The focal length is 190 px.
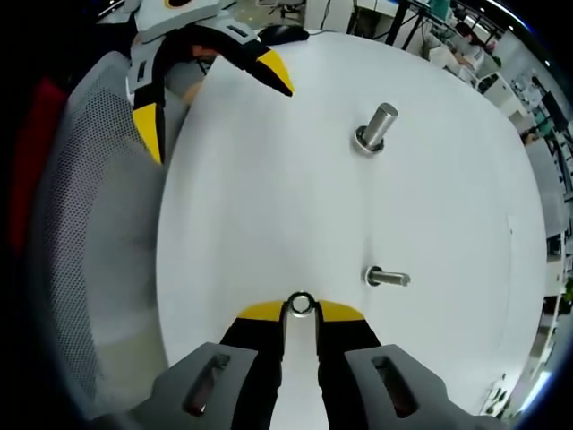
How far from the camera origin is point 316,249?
172 mm

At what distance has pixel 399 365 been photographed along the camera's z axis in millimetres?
43

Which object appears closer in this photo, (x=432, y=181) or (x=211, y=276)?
(x=211, y=276)

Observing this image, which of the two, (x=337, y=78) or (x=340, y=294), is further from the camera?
(x=337, y=78)

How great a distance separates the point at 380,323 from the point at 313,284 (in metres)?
0.085

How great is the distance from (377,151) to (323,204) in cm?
8.3

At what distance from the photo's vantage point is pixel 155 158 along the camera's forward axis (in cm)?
10.4

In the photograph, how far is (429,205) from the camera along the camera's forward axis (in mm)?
186

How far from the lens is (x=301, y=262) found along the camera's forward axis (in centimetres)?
16.9

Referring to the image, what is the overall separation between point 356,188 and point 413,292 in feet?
0.424

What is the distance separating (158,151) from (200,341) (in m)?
0.178

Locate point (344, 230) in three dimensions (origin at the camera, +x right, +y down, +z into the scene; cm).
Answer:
(4.8, 1.1, 17.7)

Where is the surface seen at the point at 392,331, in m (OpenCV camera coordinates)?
(0.104, 0.118, 0.155)

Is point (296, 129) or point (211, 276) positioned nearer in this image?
point (211, 276)

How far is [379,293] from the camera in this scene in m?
0.164

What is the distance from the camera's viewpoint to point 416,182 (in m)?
0.192

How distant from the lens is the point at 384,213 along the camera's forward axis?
0.182 metres
